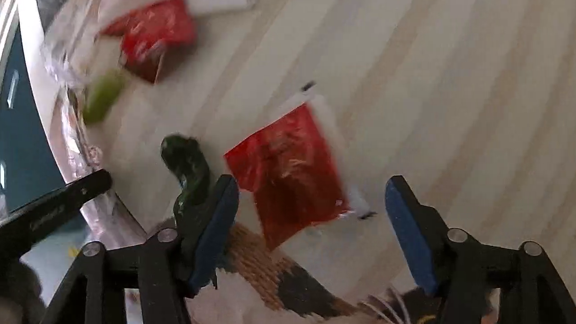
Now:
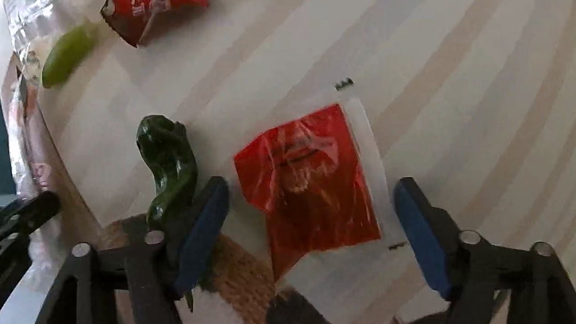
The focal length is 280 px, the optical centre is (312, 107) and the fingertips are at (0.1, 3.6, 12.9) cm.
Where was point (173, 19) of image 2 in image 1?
[177, 56]
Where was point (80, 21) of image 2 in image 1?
[106, 71]
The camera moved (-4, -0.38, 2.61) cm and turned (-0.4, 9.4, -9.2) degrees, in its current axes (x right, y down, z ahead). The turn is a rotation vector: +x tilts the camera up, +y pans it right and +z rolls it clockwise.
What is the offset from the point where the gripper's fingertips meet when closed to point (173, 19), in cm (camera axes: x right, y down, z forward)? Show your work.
In image 1: (177, 56)
Lens distortion: large, but it has little effect on this depth
Corrected for the turn = (177, 56) rotated by (0.4, -9.4, 9.2) degrees = (126, 22)
Shift in x = 126 - 173 = -47 px
Pixels from centre = 126 - 312 = -186 px
Depth = (focal length × move right - pixels from centre × move ahead) / shift = (280 × (-4) - (-186) × 2.61) / (-47) = (-1120 - (-485.46)) / (-47) = -634.54 / (-47) = 13.5 cm
Right of the camera ≈ -7.7 cm
Down from the camera ≈ -4.9 cm
From the fingertips = (right, down, depth) - fingertips = (-7.7, -4.9, 13.5) - (0.1, 3.6, 12.9) = (-7.8, -8.5, 0.6) cm
Between the fingers? no
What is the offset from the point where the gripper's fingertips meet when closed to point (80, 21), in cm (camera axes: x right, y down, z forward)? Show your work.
In image 1: (106, 71)
Lens distortion: too large to triangulate
Estimated depth ≈ 14.1 cm
Right of the camera ≈ -16.7 cm
Down from the camera ≈ -6.1 cm
From the fingertips = (right, down, depth) - fingertips = (-16.7, -6.1, 14.1) - (0.1, 3.6, 12.9) = (-16.8, -9.7, 1.2) cm
Between the fingers? no
